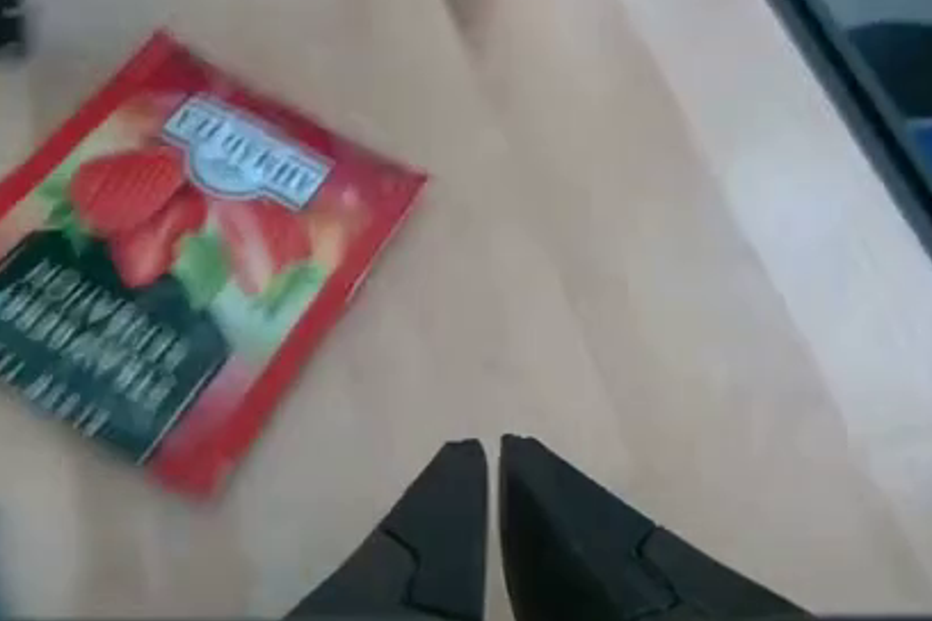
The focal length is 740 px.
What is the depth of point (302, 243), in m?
0.14
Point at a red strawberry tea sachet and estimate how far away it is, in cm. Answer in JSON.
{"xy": [138, 284], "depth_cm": 13.5}
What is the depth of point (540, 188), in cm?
16.1
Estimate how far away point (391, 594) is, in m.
0.06
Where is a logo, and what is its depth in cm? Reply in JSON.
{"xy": [250, 163], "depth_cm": 15.0}
